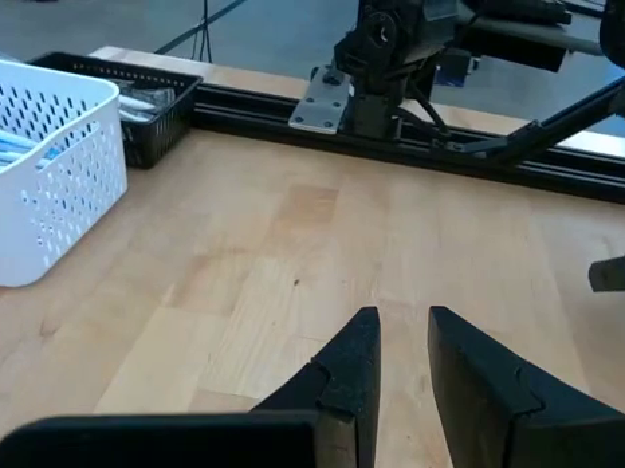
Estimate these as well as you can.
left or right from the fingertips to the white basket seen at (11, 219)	Left.
